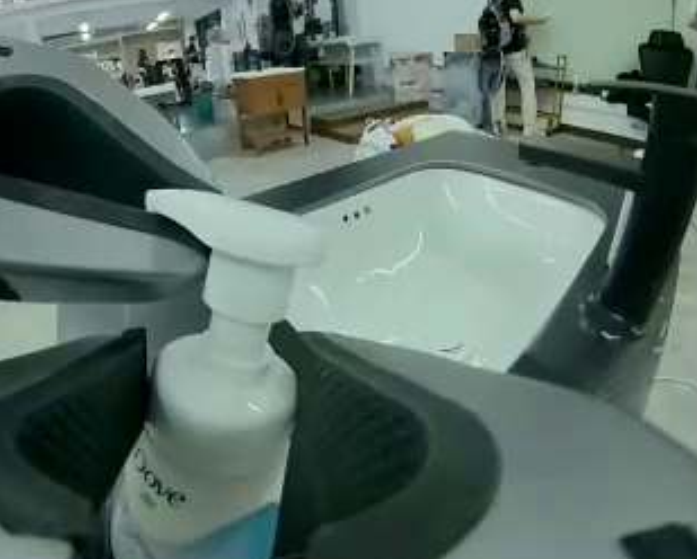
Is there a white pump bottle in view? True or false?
True
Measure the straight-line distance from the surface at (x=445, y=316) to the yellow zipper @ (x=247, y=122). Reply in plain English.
No yellow zipper in view, so I can't say.
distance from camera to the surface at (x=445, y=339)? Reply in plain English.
About 20.1 in from the camera.
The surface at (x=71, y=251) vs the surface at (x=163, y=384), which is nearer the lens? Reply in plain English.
The surface at (x=71, y=251).
